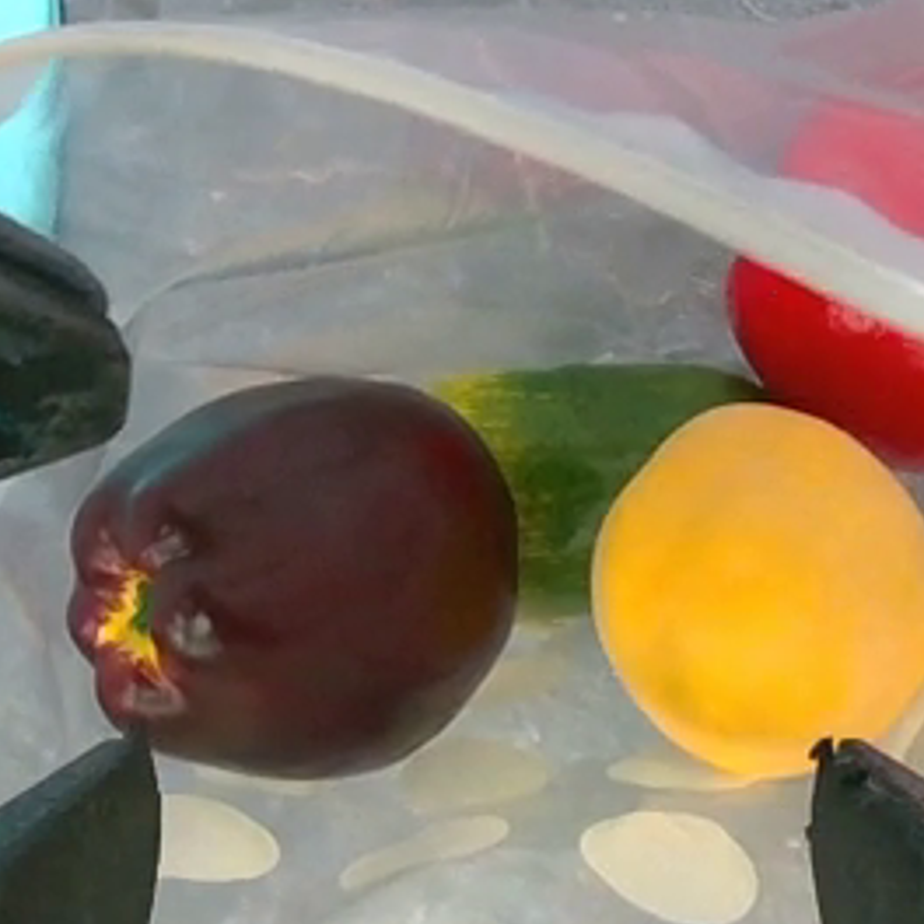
Estimate the width of the orange near (764,565): is it below 3 cm? Answer yes or no.
Answer: No
Which side is the red fruit near (299,565) on compared to the orange near (764,565) in the image, right or left?
Answer: Left
Is the red fruit near (299,565) wider than what fits between fingers that open to 13 cm? Answer yes or no.
Answer: No
